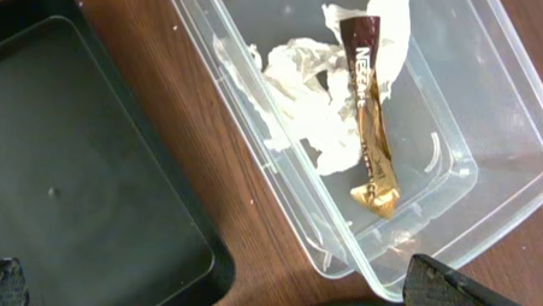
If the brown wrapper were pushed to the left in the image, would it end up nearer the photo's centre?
yes
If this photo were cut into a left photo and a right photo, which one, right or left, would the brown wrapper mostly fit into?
right
